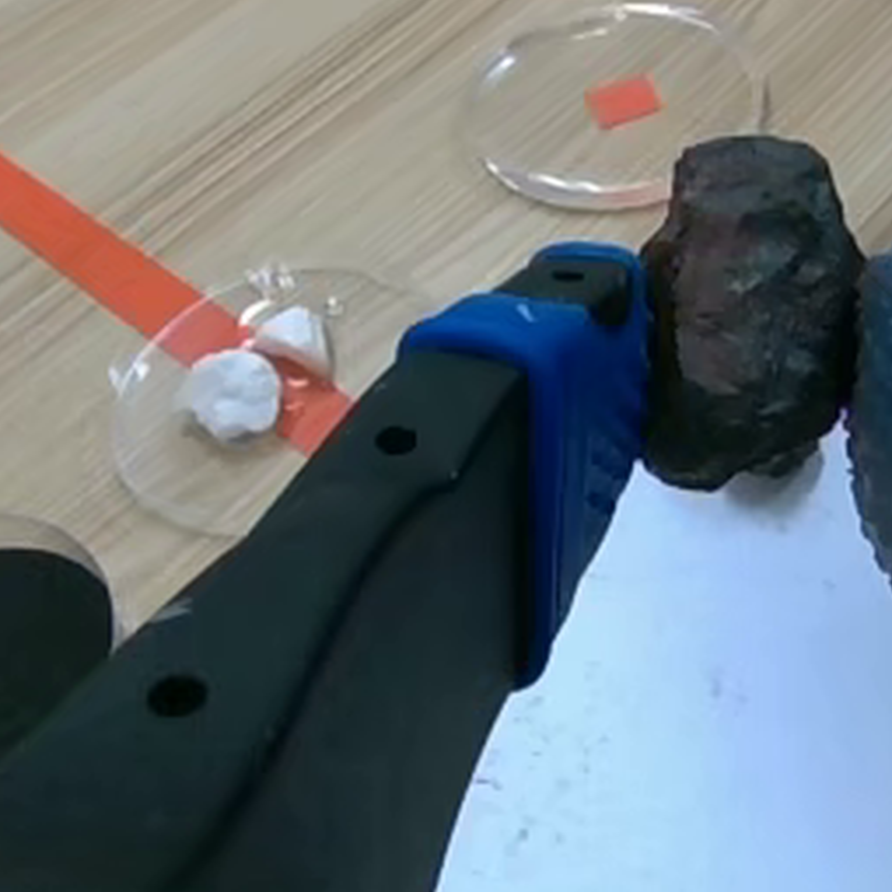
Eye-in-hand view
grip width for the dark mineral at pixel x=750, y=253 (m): 0.021
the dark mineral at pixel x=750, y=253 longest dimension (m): 0.036
